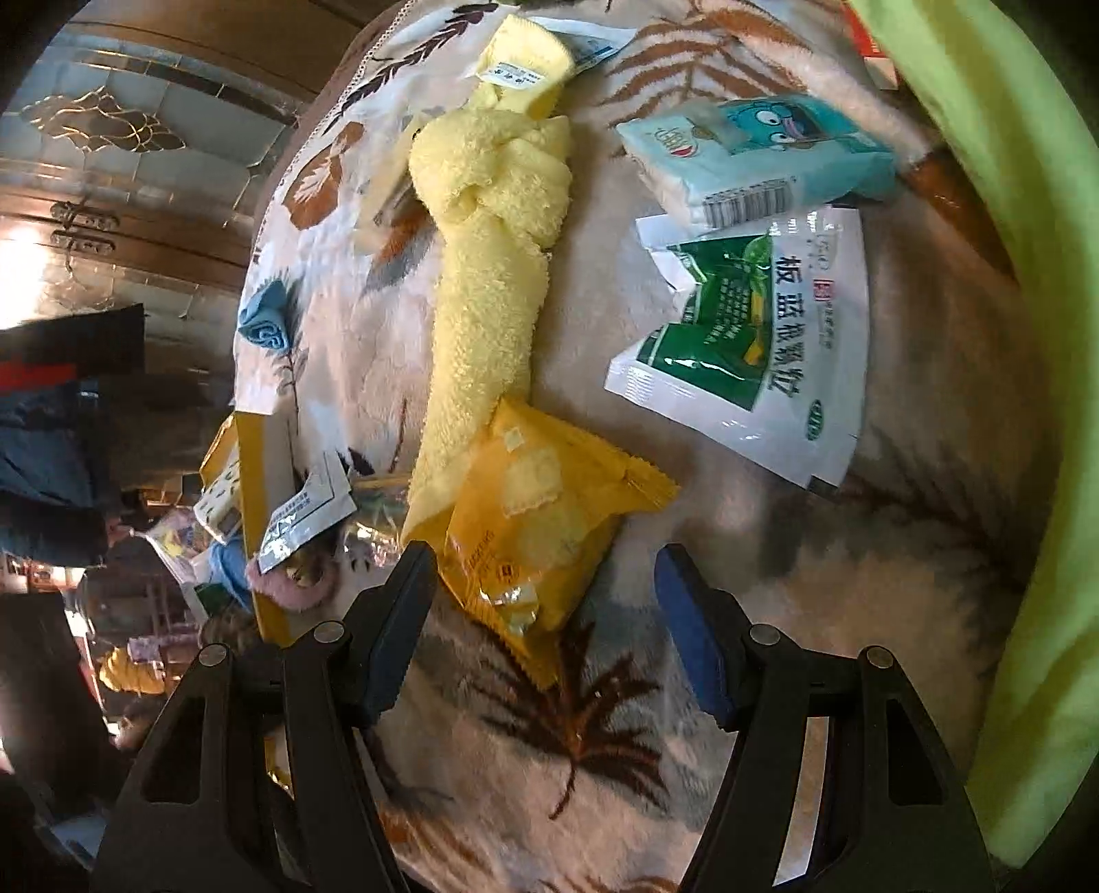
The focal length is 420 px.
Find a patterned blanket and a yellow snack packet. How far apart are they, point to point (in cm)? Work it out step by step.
Patterned blanket: at (585, 786), depth ~ 12.9 cm
Yellow snack packet: at (543, 500), depth ~ 11.7 cm
Difference in the image plane ~ 12.1 cm
Depth difference = 12.9 - 11.7 = 1.2 cm
Distance = sqrt(difference in the image plane**2 + depth difference**2) = sqrt(12.1**2 + 1.2**2) = 12.2 cm
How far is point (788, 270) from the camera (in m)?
0.095
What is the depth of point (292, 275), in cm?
28.4
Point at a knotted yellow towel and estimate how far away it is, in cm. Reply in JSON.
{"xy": [486, 165], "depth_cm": 11.4}
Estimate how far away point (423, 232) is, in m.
0.190
